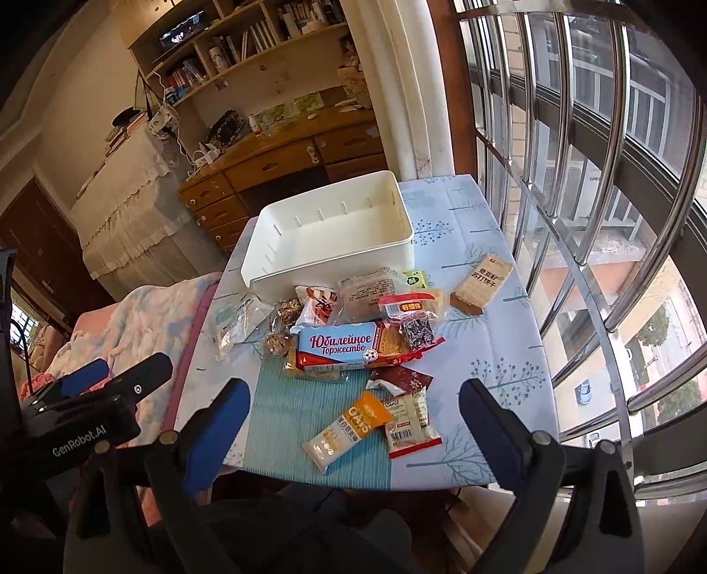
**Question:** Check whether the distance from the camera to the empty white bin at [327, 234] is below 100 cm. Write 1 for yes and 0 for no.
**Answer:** 1

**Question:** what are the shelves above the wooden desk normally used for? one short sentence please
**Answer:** They're normally used for holding books and other small items.

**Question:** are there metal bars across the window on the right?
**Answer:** yes, there are

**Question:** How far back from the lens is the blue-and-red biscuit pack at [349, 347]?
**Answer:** around 35.5 cm

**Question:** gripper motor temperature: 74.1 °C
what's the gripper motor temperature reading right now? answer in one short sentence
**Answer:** The gripper motor temperature is 74.1 °C.

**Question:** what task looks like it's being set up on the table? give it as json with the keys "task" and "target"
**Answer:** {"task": "putting packaged snacks away", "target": "white bin"}

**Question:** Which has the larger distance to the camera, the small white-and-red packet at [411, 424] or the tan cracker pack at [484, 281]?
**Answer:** the tan cracker pack

